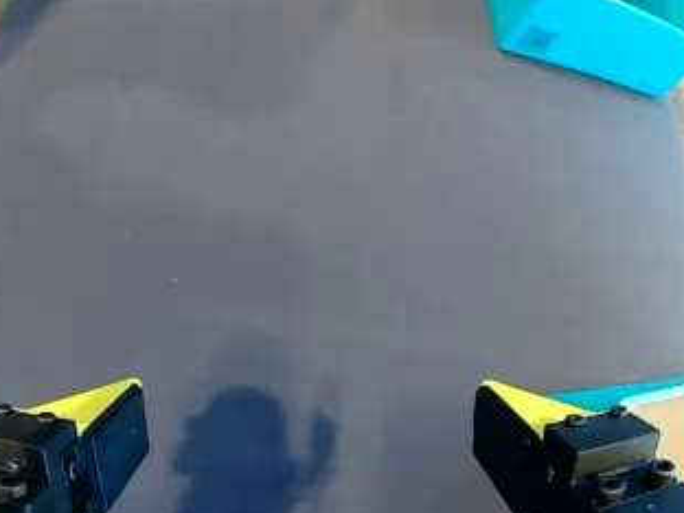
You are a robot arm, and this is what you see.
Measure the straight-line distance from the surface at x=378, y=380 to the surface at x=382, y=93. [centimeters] About 29.2 centimeters.
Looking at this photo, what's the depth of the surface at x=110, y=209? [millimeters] About 393 millimeters.
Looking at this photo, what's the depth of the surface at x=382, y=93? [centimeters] About 47.0 centimeters.
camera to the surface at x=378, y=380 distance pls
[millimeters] About 403 millimeters.
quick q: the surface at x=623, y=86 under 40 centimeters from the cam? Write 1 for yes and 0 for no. 0
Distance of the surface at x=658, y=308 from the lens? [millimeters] About 478 millimeters.
